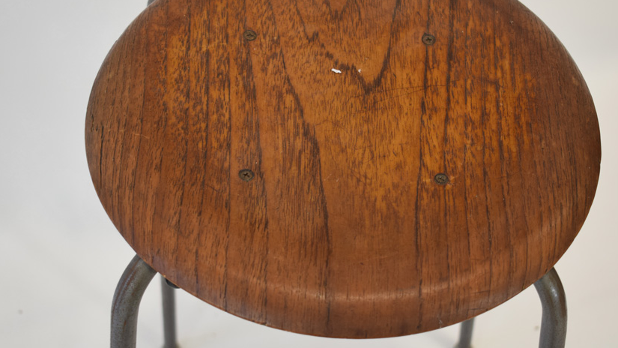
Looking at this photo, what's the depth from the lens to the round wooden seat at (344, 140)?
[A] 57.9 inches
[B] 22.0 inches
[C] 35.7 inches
C
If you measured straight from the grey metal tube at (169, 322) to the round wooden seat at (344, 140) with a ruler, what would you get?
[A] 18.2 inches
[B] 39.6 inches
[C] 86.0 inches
A
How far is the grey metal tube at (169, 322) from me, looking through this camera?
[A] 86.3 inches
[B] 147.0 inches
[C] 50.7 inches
C
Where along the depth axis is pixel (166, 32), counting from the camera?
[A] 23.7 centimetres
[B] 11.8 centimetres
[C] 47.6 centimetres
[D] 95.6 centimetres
D
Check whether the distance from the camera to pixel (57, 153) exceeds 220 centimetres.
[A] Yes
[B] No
B
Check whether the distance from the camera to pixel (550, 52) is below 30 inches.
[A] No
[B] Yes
A
